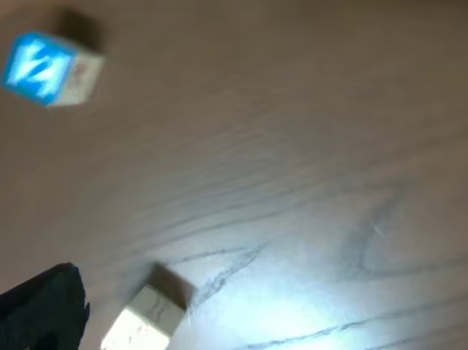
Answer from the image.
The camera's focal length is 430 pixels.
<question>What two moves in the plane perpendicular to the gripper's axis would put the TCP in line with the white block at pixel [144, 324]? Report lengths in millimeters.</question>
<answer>left 78 / down 117</answer>
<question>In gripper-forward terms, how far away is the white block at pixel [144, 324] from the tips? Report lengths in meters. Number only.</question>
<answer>0.096</answer>
